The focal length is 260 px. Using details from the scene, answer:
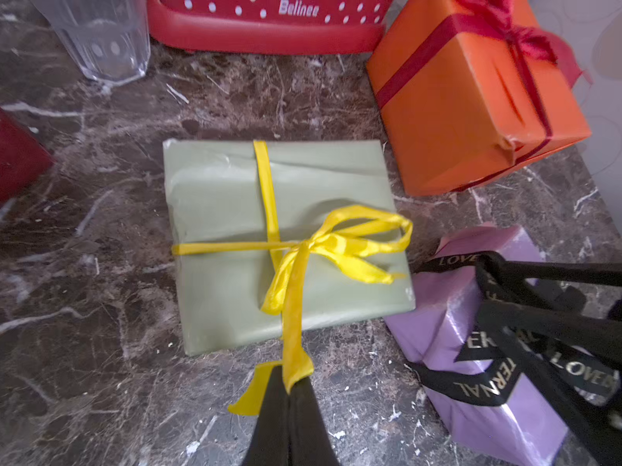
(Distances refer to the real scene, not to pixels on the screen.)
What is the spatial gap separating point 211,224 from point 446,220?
0.942 feet

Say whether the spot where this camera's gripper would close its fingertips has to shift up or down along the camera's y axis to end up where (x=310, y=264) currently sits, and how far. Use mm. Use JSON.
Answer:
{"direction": "up", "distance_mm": 29}

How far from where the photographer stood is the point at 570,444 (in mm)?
318

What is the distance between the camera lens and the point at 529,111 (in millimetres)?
249

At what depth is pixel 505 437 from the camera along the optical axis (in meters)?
0.204

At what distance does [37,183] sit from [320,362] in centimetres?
26.9

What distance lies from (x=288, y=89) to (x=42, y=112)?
0.750 ft

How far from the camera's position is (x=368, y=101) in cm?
33.9

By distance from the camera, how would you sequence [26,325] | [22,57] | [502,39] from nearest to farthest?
[26,325] < [22,57] < [502,39]

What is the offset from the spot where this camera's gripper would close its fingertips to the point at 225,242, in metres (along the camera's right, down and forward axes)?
(-0.047, -0.044, 0.069)

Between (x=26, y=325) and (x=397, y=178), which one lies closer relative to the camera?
(x=26, y=325)

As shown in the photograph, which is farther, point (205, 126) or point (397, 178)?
point (397, 178)

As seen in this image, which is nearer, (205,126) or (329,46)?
(205,126)

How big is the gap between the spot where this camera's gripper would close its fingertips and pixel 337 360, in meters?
0.160

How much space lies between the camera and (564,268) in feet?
0.613

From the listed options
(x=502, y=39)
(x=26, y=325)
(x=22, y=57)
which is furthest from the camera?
(x=502, y=39)

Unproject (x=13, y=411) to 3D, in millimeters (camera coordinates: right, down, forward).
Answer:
(-192, 108, 151)

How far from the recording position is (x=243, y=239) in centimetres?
16.9

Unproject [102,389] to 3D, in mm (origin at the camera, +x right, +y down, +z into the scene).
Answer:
(-147, 104, 171)

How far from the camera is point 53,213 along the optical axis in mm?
184

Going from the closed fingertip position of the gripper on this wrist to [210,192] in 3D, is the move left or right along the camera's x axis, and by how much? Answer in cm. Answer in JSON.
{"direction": "left", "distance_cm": 5.9}

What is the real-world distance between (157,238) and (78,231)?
56 millimetres

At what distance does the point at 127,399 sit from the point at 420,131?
0.344m

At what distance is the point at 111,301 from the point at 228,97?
0.684 feet

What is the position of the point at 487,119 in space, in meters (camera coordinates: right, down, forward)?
(0.145, -0.088, 0.231)

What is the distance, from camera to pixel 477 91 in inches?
9.22

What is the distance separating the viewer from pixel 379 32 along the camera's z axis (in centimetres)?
32.2
